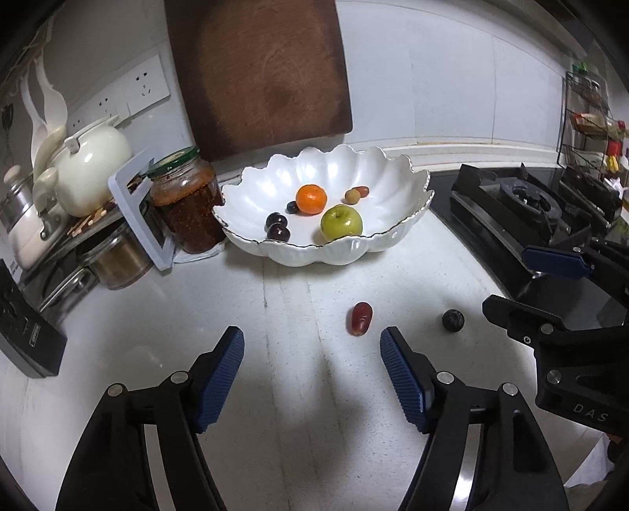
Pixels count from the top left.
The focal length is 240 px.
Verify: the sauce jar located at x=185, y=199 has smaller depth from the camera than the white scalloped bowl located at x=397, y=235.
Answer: No.
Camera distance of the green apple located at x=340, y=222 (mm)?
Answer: The camera is 256 mm from the green apple located at x=340, y=222.
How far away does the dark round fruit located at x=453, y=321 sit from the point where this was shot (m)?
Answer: The depth is 0.188 m.
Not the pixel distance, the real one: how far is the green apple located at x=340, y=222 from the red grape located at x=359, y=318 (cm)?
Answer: Around 10.6 cm.
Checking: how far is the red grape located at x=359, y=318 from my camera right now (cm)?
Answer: Somewhere near 20.8 cm.
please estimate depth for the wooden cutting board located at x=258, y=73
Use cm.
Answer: The camera is 28.0 cm from the wooden cutting board located at x=258, y=73.
